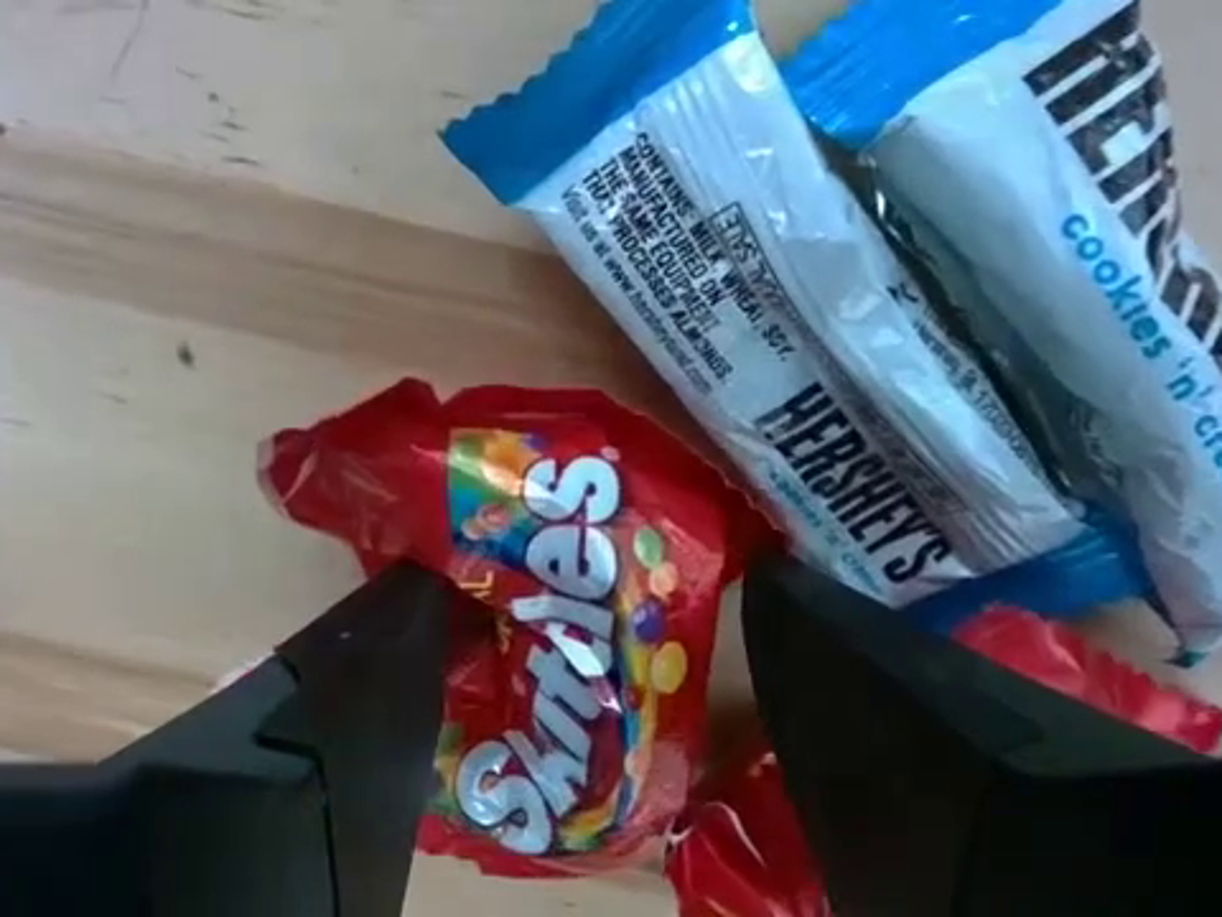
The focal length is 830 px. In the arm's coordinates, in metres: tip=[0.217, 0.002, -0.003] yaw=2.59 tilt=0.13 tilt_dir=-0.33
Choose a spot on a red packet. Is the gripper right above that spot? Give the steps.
Red packet: at (528, 487)
Where the gripper would land: (619, 595)
Gap right in the picture ~ -0.010 m
Gap up in the picture ~ 0.020 m
Picture right, in the arm's axes = (cos(yaw), sin(yaw)) = (cos(2.59), sin(2.59)) = (-0.852, 0.524)
Picture up, in the arm's axes = (-sin(yaw), cos(yaw)) = (-0.524, -0.852)
Move = gap right * picture right + gap up * picture up = -0.010 * (-0.852, 0.524) + 0.020 * (-0.524, -0.852) = (-0.002, -0.022) m
Goal = tip + move = (0.217, 0.002) + (-0.002, -0.022) = (0.215, -0.020) m
Length of the move = sqrt((-0.002)**2 + (-0.022)**2) = 0.022 m
Lined up (within 0.02 m)? 0.022 >= 0.02, so no
